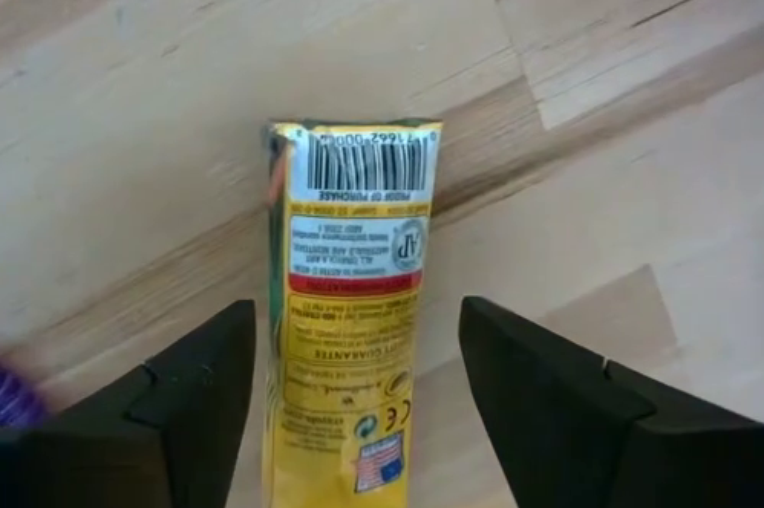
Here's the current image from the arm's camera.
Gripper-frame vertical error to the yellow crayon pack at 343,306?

Up by 0.2 inches.

